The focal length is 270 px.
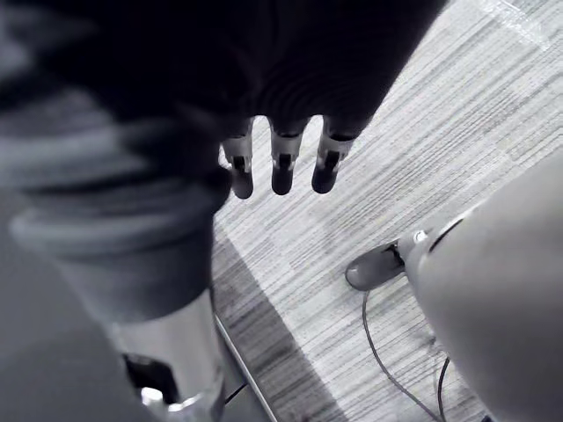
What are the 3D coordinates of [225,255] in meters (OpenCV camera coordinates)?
(-0.118, 0.084, 0.638)

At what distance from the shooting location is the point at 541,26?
0.477m

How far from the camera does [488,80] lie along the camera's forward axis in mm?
498

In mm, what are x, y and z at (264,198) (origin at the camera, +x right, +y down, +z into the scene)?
(-24, -52, 619)

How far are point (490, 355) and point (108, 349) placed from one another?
0.298 m

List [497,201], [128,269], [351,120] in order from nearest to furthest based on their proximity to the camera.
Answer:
[128,269] → [351,120] → [497,201]

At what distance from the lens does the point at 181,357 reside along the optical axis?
0.075 metres

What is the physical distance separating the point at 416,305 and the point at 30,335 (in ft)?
1.809

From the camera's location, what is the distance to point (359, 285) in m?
0.519

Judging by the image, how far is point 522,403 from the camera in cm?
11.7

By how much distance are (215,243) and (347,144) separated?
0.525m

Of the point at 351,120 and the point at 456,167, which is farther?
the point at 456,167

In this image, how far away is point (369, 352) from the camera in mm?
517

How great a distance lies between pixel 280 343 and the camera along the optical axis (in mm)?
574

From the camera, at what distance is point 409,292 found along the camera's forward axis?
508 mm

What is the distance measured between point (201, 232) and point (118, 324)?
0.031 meters

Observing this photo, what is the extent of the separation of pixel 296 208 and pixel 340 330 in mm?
268

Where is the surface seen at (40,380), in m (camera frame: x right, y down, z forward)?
(-0.176, 0.121, 0.196)

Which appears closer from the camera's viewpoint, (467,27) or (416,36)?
(416,36)

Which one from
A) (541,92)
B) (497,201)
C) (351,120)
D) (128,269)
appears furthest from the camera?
(541,92)

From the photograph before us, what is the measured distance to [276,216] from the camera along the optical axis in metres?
0.605

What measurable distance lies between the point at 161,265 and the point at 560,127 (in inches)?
26.73

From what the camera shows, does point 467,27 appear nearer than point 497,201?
No
